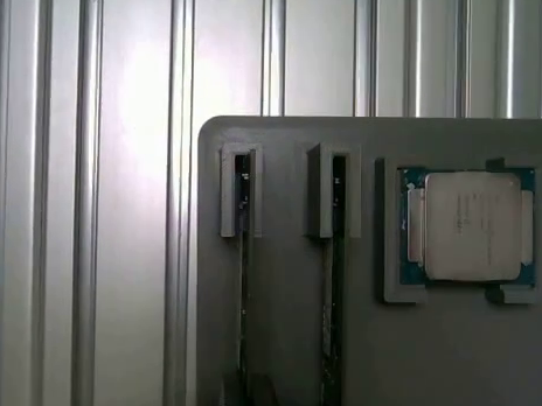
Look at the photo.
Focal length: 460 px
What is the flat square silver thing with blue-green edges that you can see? It is a computer processor chip.
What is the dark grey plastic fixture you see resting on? It is resting on a ridged, silvery metal surface.
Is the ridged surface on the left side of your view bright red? No, the ridged surface is silvery grey.
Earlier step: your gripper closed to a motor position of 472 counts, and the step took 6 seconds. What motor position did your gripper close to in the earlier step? 472 counts
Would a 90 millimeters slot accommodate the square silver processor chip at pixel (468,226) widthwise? Yes
